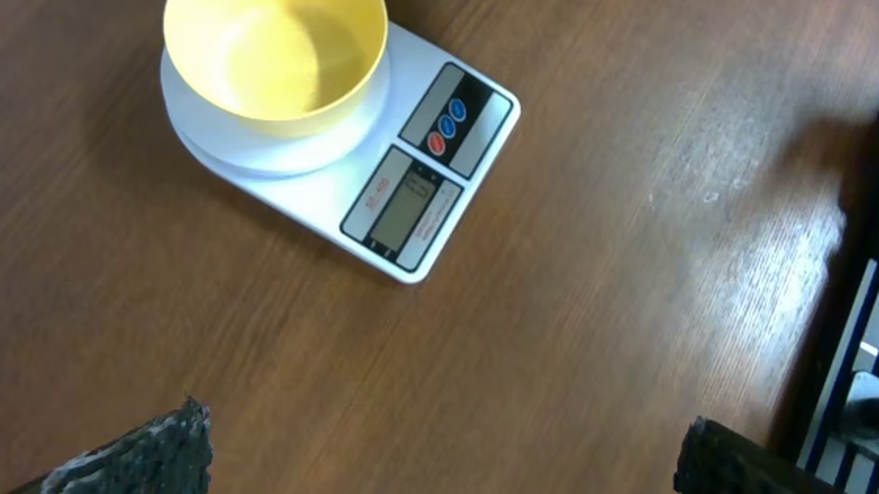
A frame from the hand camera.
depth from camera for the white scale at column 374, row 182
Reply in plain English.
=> That's 0.325 meters.
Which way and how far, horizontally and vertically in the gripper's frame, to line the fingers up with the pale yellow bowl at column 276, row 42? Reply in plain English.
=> The gripper should go 0.111 meters left and 0.057 meters up.
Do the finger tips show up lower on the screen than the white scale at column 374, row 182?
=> Yes.
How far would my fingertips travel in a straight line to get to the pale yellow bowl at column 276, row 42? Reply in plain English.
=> About 0.303 meters.
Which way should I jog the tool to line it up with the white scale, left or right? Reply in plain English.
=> It's left for the white scale.
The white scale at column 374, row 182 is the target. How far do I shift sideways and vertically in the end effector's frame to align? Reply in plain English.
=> The sideways and vertical offset from the gripper's axis to the white scale at column 374, row 182 is 0.050 meters left and 0.024 meters down.
